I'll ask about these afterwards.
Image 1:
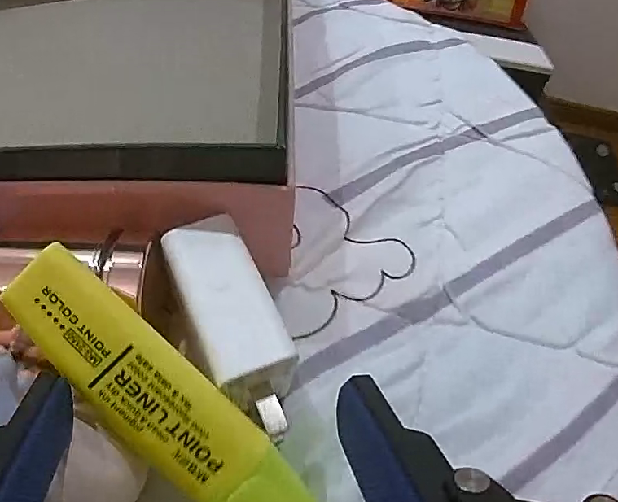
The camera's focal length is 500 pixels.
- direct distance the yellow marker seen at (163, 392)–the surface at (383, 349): 79 millimetres
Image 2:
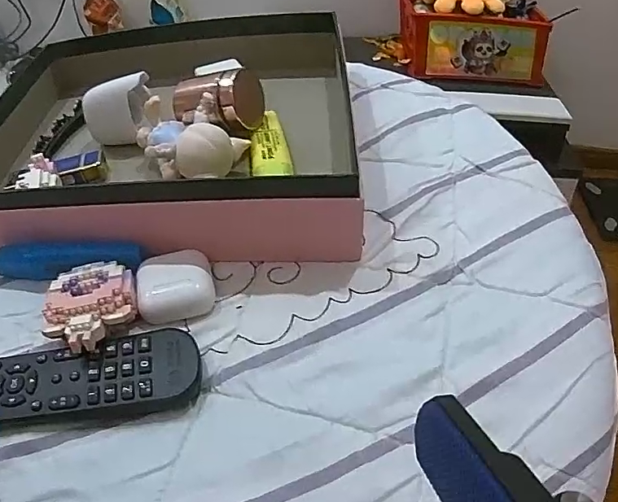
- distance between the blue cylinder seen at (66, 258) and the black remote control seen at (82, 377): 83 millimetres
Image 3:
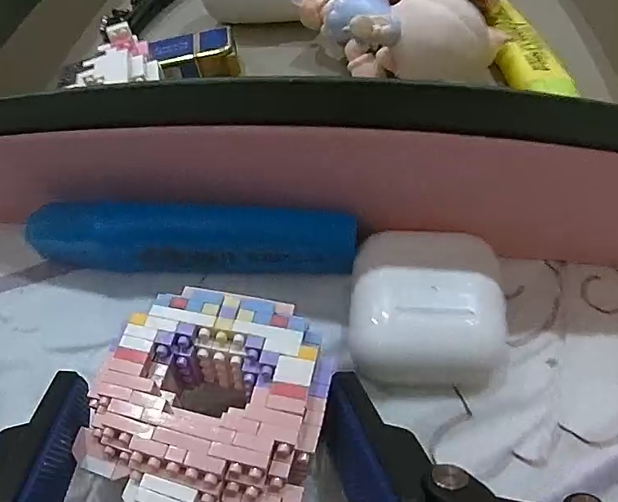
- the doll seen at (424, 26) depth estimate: 155 millimetres
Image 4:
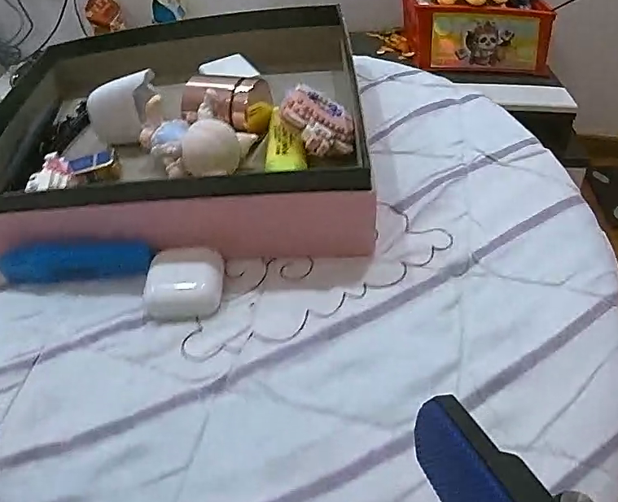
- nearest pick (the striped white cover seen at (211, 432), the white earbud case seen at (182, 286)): The striped white cover
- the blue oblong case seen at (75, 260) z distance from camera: 271 millimetres
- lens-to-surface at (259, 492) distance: 193 millimetres
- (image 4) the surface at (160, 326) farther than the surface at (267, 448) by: 50 millimetres
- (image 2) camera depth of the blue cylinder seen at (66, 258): 273 millimetres
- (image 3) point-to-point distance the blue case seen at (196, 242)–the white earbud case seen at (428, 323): 66 millimetres
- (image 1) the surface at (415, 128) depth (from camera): 227 millimetres
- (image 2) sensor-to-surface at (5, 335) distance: 254 millimetres
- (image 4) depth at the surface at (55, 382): 233 millimetres
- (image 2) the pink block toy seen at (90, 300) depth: 239 millimetres
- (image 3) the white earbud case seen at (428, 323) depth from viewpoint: 121 millimetres
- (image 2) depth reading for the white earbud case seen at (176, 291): 258 millimetres
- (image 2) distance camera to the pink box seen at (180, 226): 269 millimetres
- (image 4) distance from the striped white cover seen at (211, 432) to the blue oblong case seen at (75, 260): 134 millimetres
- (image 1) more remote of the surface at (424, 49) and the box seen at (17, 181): The surface at (424, 49)
